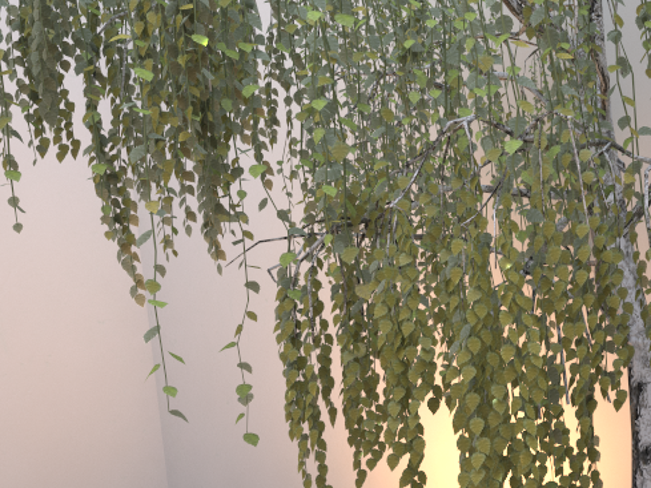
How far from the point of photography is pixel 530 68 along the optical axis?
338cm

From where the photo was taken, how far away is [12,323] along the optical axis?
4.27m

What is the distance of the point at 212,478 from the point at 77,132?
4.33ft

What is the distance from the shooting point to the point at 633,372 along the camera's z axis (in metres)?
2.55

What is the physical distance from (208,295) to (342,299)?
246 cm

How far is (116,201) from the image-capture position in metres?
2.29

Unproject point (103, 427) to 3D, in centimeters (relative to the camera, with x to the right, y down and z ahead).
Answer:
(-72, 64, 444)

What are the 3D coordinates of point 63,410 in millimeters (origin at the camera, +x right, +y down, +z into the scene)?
(-822, 566, 4352)

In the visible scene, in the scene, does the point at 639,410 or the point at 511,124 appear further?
the point at 639,410

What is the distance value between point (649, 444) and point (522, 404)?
122 centimetres

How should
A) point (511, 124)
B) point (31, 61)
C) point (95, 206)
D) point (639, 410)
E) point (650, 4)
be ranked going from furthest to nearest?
point (95, 206) > point (639, 410) > point (31, 61) > point (650, 4) > point (511, 124)

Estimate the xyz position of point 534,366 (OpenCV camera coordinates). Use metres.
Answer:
(0.26, 0.16, 1.45)

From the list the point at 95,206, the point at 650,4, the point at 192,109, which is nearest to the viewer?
the point at 650,4

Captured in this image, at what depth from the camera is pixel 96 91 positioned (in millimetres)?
2193

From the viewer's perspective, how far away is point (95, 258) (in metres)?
4.50

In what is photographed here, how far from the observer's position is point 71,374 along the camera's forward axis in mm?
4388

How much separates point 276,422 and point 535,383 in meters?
2.75

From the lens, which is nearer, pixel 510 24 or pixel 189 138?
pixel 510 24

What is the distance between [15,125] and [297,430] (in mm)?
2641

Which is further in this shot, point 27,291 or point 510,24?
point 27,291

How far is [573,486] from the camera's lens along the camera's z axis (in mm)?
1687

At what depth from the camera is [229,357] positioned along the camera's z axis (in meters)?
4.33

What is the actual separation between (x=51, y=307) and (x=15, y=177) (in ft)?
7.39
